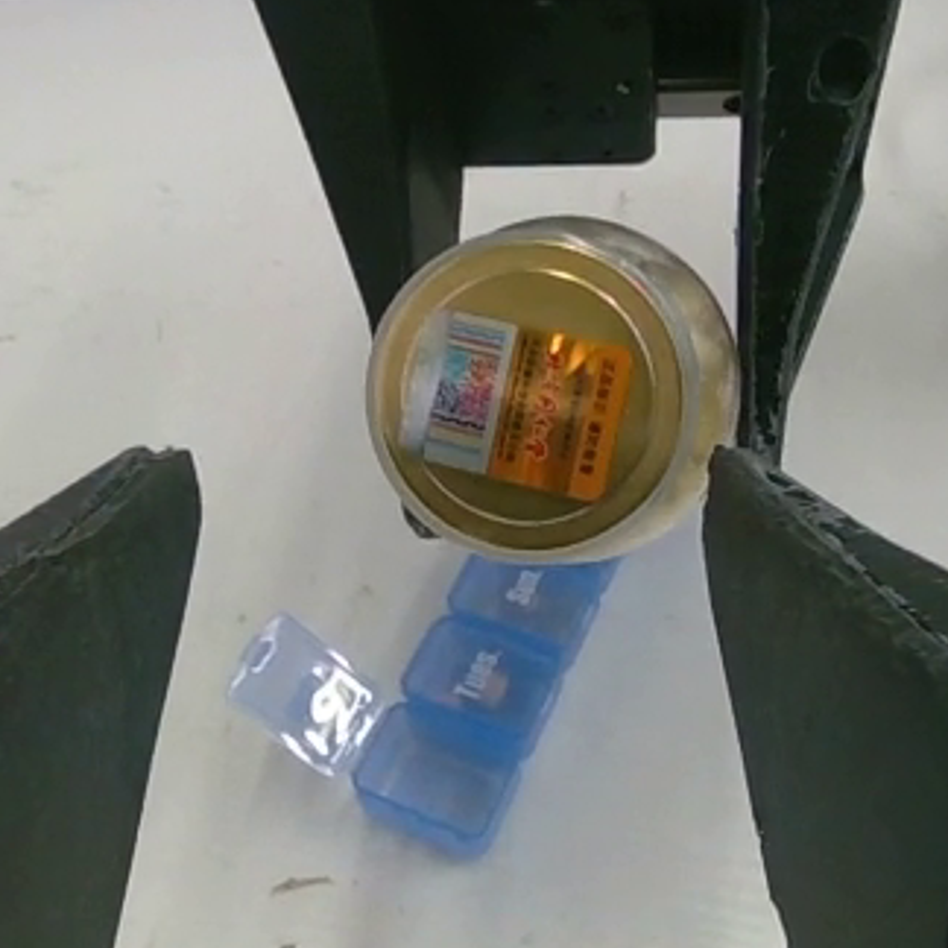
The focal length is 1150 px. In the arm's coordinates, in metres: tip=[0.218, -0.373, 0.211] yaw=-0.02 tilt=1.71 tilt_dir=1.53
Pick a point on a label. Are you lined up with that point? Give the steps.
Label: at (531, 402)
Going straight down, the gripper lands at: (443, 478)
Gap right in the picture ≈ 0.012 m
Gap up in the picture ≈ -0.003 m
Picture right, in the arm's axes = (cos(yaw), sin(yaw)) = (cos(-0.02), sin(-0.02)) = (1.000, -0.020)
Picture up, in the arm's axes = (-sin(yaw), cos(yaw)) = (0.020, 1.000)
Move = gap right × picture right + gap up × picture up = 0.012 × (1.000, -0.020) + (-0.003) × (0.020, 1.000) = (0.012, -0.003) m
New position = tip + move = (0.218, -0.373) + (0.012, -0.003) = (0.230, -0.376) m
Length of the move = √(0.012² + (-0.003)²) = 0.012 m
Lined up (within 0.02 m)? 0.012 < 0.02, so yes
